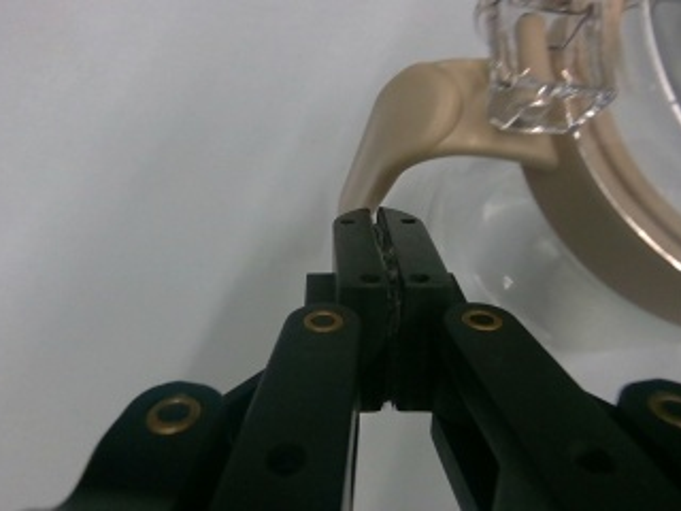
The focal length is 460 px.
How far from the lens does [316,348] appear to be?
0.233 feet

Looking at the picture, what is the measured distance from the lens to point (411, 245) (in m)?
0.098

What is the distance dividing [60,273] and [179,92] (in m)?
0.078

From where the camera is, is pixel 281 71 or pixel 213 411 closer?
pixel 213 411

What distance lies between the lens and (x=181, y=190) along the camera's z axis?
0.163 metres

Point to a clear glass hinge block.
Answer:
(552,67)

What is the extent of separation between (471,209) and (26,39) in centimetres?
18.0

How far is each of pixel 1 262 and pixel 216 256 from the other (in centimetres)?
7.0

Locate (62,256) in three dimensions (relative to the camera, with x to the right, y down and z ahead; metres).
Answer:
(-0.093, 0.000, 0.154)

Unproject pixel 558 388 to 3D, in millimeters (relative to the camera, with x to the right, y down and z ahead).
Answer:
(29, 18, 61)

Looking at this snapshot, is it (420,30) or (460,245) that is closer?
(460,245)

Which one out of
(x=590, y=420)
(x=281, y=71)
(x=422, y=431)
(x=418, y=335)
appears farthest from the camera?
(x=281, y=71)

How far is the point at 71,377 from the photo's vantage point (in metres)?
0.145

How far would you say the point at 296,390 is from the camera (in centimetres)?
6.2

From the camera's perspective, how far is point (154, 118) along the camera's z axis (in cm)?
17.0

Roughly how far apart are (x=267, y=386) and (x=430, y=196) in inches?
4.81

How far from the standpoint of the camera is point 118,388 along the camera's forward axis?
0.145 m

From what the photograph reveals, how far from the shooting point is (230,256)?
0.159 meters
